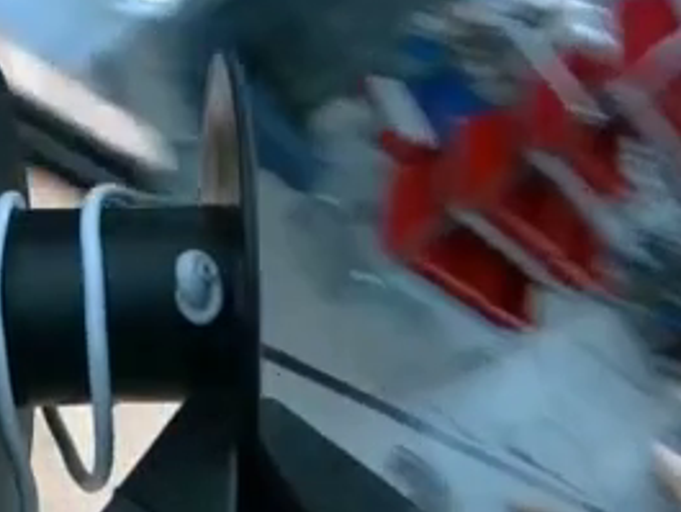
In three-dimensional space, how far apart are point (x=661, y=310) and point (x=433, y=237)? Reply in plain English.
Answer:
Looks like 2.05 metres.
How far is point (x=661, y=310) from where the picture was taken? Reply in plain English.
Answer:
Roughly 4.85 metres from the viewpoint.
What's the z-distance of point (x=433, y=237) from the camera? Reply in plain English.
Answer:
Depth: 3.32 metres.
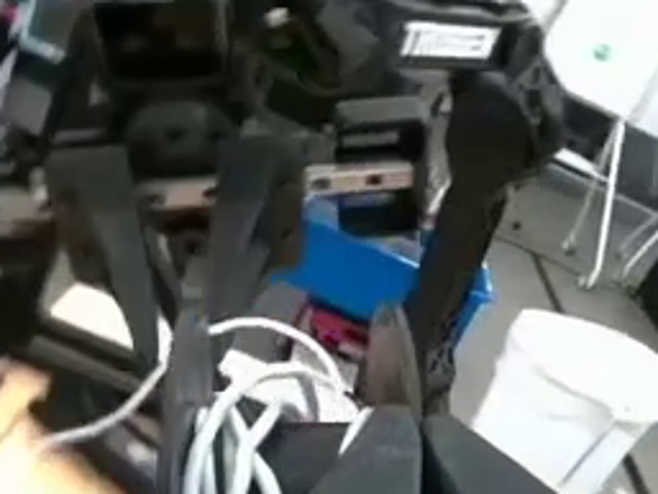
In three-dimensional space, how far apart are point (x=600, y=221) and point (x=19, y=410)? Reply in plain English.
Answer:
Looks like 5.02 metres.
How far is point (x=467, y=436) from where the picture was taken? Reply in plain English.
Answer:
Roughly 0.09 metres from the viewpoint.
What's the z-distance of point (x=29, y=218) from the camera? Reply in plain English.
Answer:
Depth: 0.31 metres.
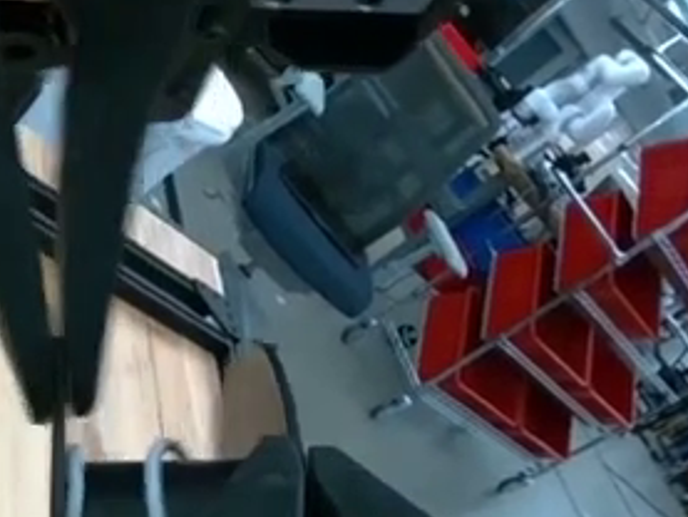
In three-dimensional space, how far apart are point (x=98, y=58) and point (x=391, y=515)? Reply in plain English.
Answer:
Looks like 0.09 metres.
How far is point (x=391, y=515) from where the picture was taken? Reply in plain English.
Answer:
Roughly 0.08 metres from the viewpoint.
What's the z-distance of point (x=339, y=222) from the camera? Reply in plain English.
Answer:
Depth: 2.50 metres.
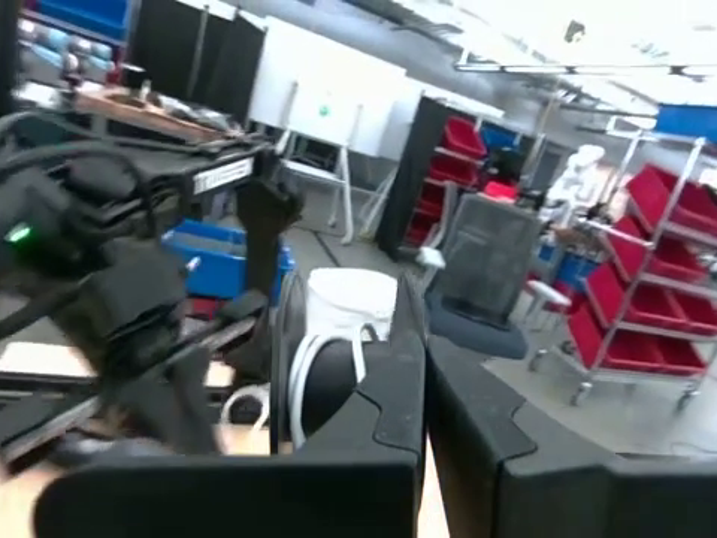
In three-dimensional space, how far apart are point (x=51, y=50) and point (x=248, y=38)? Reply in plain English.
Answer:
Looks like 1.92 metres.
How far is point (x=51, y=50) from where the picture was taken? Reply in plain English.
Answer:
Roughly 2.07 metres from the viewpoint.
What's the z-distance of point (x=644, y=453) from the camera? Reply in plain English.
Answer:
Depth: 2.68 metres.
